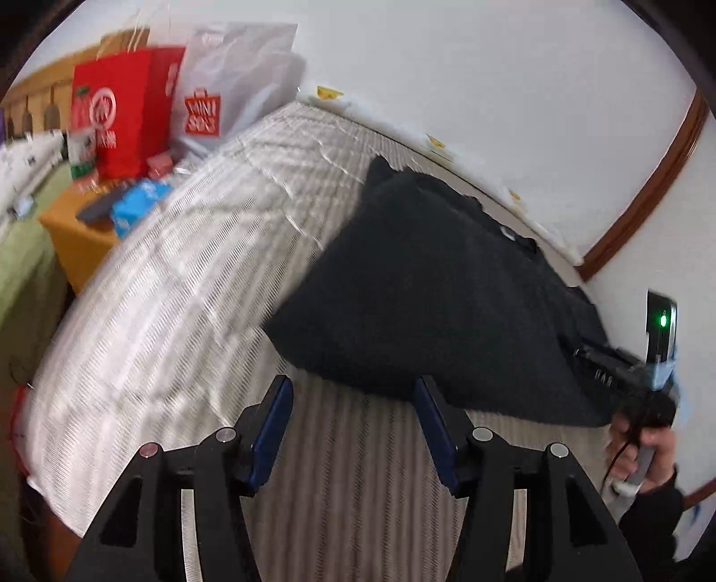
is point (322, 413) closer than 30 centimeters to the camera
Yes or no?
Yes

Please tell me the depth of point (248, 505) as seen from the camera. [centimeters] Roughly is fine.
Roughly 9 centimeters.

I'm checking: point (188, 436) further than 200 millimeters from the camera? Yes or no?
No

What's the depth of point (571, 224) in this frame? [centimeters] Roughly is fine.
Roughly 63 centimeters.

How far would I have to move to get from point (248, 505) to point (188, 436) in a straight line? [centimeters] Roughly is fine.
roughly 4 centimeters

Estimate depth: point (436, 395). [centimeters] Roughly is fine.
Roughly 10 centimeters from the viewpoint.

